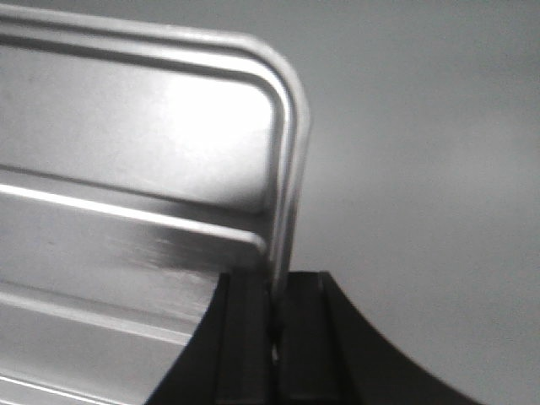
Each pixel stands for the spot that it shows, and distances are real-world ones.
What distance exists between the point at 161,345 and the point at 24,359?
2.42 inches

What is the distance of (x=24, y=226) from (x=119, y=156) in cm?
4.1

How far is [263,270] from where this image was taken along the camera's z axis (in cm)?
11.4

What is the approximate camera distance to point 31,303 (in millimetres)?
149

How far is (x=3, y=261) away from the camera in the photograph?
0.489 ft

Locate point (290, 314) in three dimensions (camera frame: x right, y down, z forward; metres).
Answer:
(0.005, 0.029, 0.095)

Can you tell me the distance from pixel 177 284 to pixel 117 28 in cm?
7.9

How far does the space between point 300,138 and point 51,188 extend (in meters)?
0.082

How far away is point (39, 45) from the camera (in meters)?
0.121

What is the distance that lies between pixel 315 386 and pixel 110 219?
8.6 cm

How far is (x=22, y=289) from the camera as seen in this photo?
14.9cm

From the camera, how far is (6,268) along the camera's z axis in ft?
0.488

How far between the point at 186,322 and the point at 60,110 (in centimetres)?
7.9

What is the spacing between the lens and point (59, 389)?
0.167 m

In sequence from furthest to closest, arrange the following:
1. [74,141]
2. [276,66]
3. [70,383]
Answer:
1. [70,383]
2. [74,141]
3. [276,66]

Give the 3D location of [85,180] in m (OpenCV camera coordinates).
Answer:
(-0.059, -0.003, 0.134)

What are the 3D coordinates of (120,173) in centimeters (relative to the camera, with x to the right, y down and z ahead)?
(-4.7, -0.5, 13.1)

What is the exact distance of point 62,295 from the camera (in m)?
0.147

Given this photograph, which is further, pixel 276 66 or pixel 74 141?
pixel 74 141

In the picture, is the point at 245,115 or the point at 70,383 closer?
the point at 245,115

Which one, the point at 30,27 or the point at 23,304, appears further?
the point at 23,304

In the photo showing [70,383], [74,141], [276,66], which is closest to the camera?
[276,66]

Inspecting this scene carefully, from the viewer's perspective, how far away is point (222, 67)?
0.112 metres
